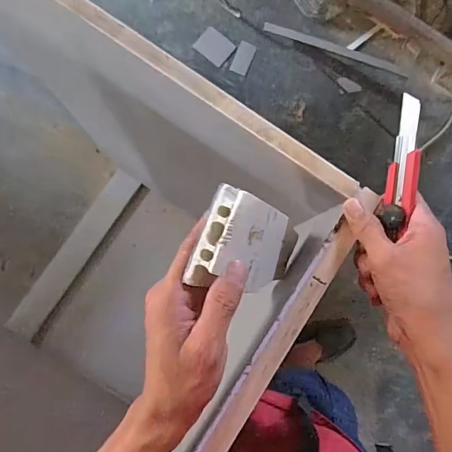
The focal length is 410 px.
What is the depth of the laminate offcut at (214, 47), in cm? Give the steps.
Edge pixels: (199, 36), (228, 58)
True span ≈ 12.2 cm
Span in the image = sqrt((228 - 199)^2 + (58 - 36)^2) = 36 px
Depth = focal length * true span / span in the image = 410 * 12.2 / 36 = 138.9 cm
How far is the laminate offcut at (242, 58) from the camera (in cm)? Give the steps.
Edge pixels: (249, 43), (236, 73)
True span ≈ 11.4 cm
Span in the image = sqrt((249 - 236)^2 + (73 - 43)^2) = 33 px
Depth = focal length * true span / span in the image = 410 * 11.4 / 33 = 141.6 cm
